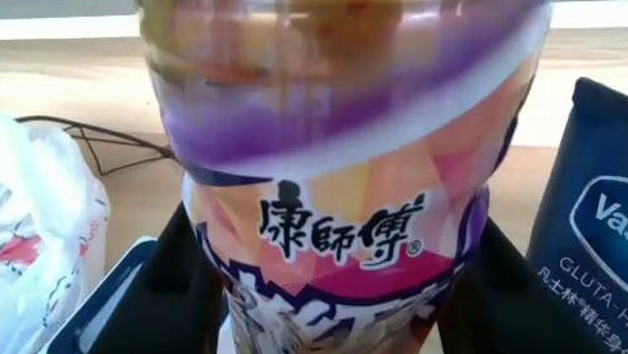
I want to know how far the point at (x=585, y=257) is from the camera. (in centimeters) Answer in a sentence.

It's about 14.2 cm away.

Say how far the point at (x=405, y=140) is from the point at (x=409, y=316). (in centimeters) Answer in a sentence.

My estimate is 3.9 cm.

Distance of the point at (x=335, y=191) relative to the point at (x=242, y=259)? (in centimeters) Tell me briefly.

Close to 2.3 cm.

